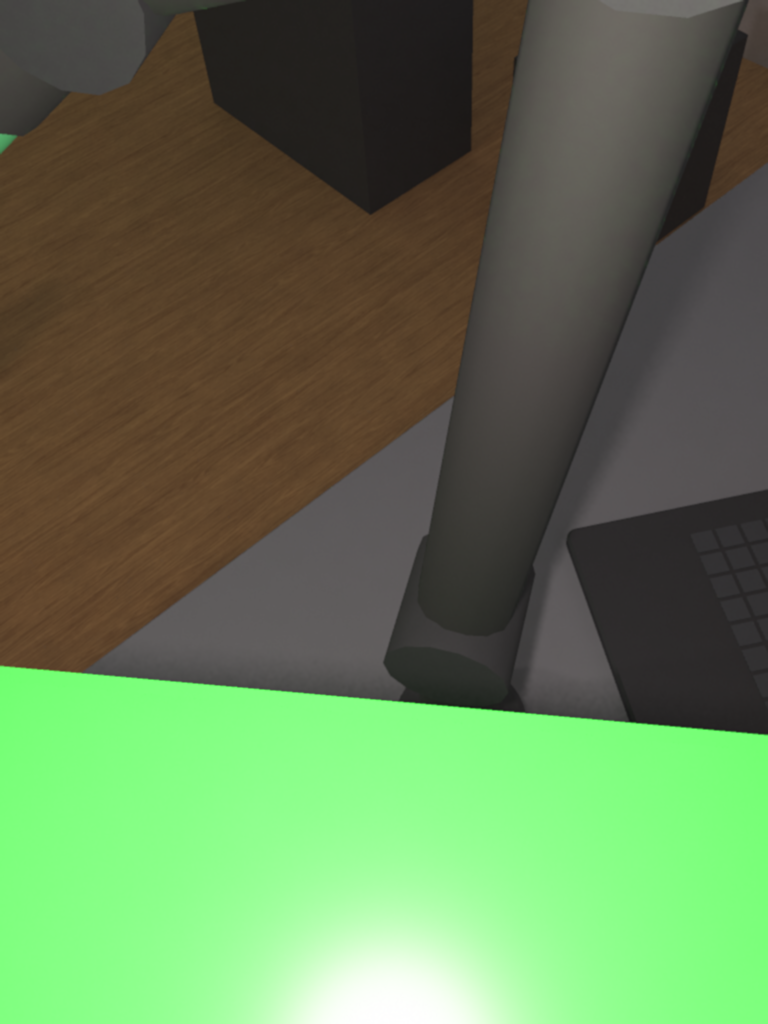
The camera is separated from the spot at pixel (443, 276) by 2.108 metres.
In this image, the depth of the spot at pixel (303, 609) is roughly 0.727 metres.
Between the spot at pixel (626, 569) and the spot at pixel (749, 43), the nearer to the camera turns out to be the spot at pixel (626, 569).
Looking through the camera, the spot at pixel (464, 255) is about 2.139 metres away.
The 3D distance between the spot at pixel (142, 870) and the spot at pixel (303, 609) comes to 0.494 metres.
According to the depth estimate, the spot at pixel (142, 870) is 0.233 metres from the camera.
